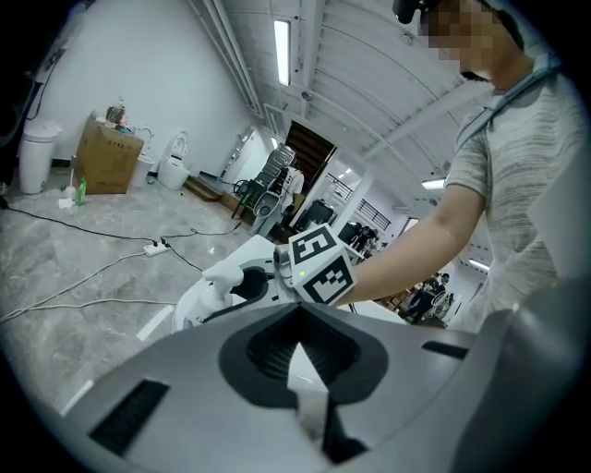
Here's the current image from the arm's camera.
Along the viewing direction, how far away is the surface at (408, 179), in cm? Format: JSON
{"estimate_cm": 261.8}

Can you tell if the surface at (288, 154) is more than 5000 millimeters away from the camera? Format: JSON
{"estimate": false}

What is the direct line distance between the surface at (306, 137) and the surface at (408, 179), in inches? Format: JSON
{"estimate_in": 111.9}

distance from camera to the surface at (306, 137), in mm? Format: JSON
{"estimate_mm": 3340}

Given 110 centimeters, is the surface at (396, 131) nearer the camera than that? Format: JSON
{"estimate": false}

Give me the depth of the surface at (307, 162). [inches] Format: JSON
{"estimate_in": 153.2}

